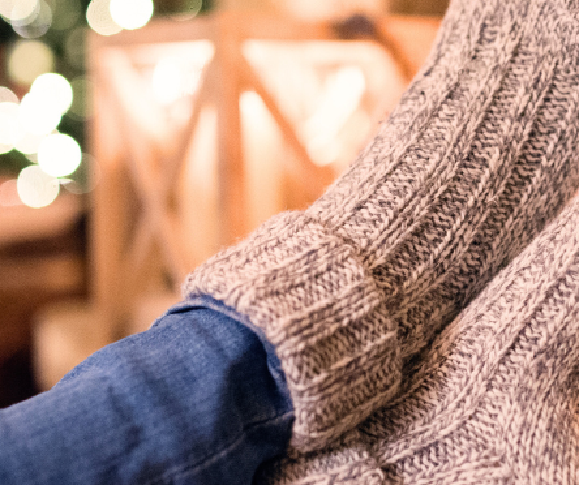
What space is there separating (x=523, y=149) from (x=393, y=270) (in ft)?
0.54

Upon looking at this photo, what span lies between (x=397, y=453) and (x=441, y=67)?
0.32m

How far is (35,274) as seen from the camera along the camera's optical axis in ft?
5.65

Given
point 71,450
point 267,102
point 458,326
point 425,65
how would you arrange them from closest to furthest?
point 71,450 → point 458,326 → point 425,65 → point 267,102

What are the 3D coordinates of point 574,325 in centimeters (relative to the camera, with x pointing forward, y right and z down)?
(52, 18, 5)

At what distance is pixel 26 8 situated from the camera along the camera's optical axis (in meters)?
2.08

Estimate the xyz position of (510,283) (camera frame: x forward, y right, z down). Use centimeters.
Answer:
(57, 15, 3)

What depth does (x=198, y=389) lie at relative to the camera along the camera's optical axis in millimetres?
498

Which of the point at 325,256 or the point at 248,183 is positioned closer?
the point at 325,256

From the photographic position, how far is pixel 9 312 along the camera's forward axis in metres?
1.68

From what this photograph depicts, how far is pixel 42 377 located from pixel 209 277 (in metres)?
1.11

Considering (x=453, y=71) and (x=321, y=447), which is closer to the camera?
(x=321, y=447)

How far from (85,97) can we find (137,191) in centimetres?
74

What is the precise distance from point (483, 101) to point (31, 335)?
1.21 m

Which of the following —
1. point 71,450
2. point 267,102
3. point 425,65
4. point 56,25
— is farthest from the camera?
point 56,25

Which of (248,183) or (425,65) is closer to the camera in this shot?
(425,65)

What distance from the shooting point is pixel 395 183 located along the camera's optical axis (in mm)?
607

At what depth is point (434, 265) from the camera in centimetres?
60

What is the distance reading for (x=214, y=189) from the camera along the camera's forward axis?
1158 millimetres

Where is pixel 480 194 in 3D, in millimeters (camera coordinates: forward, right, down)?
(629, 146, -36)

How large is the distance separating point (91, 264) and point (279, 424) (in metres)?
1.23

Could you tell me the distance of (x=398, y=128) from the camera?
0.65 metres

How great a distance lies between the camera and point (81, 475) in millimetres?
467
